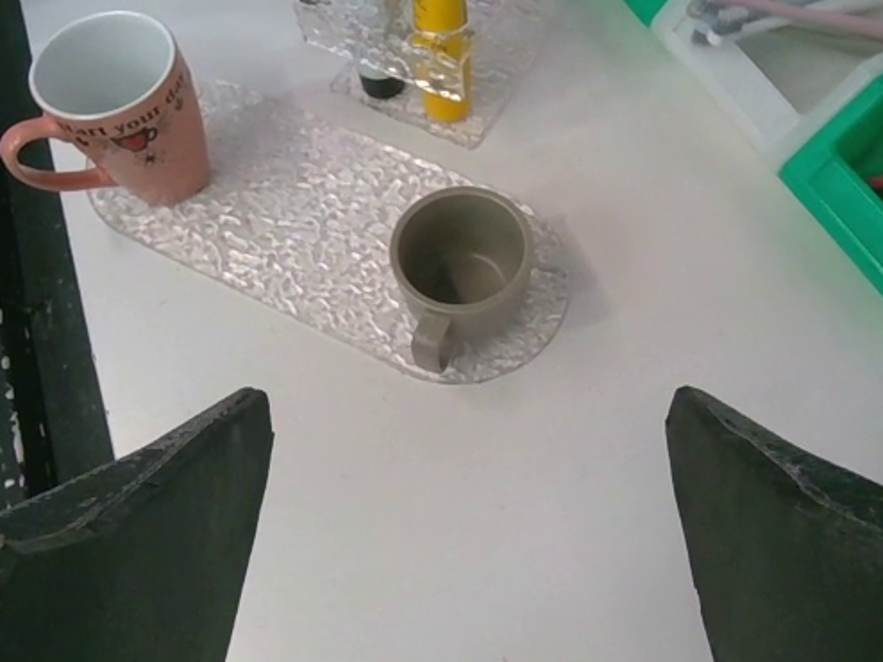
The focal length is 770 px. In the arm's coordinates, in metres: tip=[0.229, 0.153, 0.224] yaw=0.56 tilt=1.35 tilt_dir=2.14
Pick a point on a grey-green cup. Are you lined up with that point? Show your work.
Grey-green cup: at (463, 238)
Spot straight below the gripper: (492, 571)
Error right in the image ≈ -0.013 m
Error up in the image ≈ 0.158 m
Image right, in the arm's axes = (cos(yaw), sin(yaw)) = (cos(0.56), sin(0.56)) = (0.847, 0.531)
Image up, in the arm's axes = (-sin(yaw), cos(yaw)) = (-0.531, 0.847)
Move = error right * image right + error up * image up = -0.013 * (0.847, 0.531) + 0.158 * (-0.531, 0.847) = (-0.095, 0.127) m
Target = tip + move = (0.229, 0.153) + (-0.095, 0.127) = (0.134, 0.280) m
Distance to move = sqrt((-0.095)^2 + 0.127^2) = 0.159 m
Lined up (within 0.02 m)? 0.159 >= 0.02, so no
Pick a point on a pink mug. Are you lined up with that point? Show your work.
Pink mug: at (111, 81)
Spot straight below the gripper: (492, 571)
Error right in the image ≈ -0.191 m
Error up in the image ≈ 0.228 m
Image right, in the arm's axes = (cos(yaw), sin(yaw)) = (cos(0.56), sin(0.56)) = (0.847, 0.531)
Image up, in the arm's axes = (-sin(yaw), cos(yaw)) = (-0.531, 0.847)
Move = error right * image right + error up * image up = -0.191 * (0.847, 0.531) + 0.228 * (-0.531, 0.847) = (-0.283, 0.092) m
Target = tip + move = (0.229, 0.153) + (-0.283, 0.092) = (-0.054, 0.245) m
Distance to move = sqrt((-0.283)^2 + 0.092^2) = 0.298 m
Lined up (within 0.02 m)? 0.298 >= 0.02, so no
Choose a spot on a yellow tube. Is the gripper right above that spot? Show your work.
Yellow tube: at (437, 6)
Spot straight below the gripper: (492, 571)
Error right in the image ≈ -0.024 m
Error up in the image ≈ 0.251 m
Image right, in the arm's axes = (cos(yaw), sin(yaw)) = (cos(0.56), sin(0.56)) = (0.847, 0.531)
Image up, in the arm's axes = (-sin(yaw), cos(yaw)) = (-0.531, 0.847)
Move = error right * image right + error up * image up = -0.024 * (0.847, 0.531) + 0.251 * (-0.531, 0.847) = (-0.154, 0.200) m
Target = tip + move = (0.229, 0.153) + (-0.154, 0.200) = (0.075, 0.353) m
Distance to move = sqrt((-0.154)^2 + 0.200^2) = 0.252 m
Lined up (within 0.02 m)? 0.252 >= 0.02, so no
